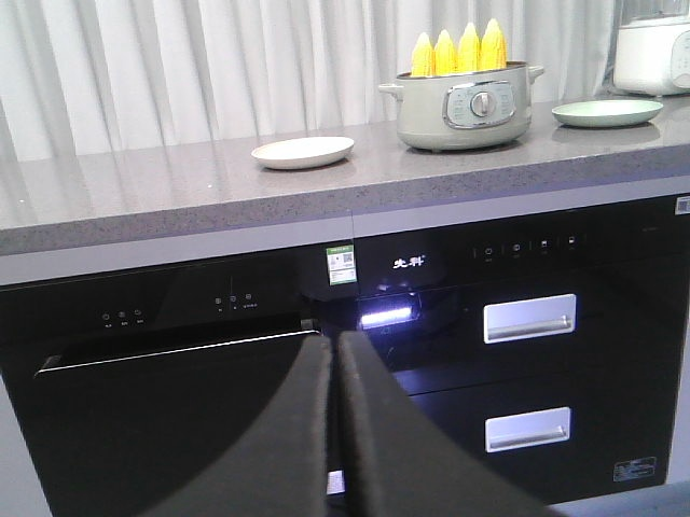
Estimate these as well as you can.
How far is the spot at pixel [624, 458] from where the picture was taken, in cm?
108 centimeters

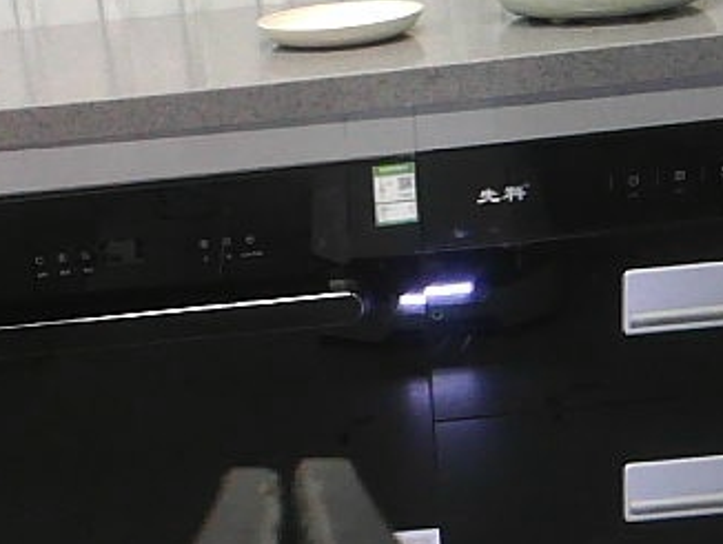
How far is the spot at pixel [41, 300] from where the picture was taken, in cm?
116 centimeters

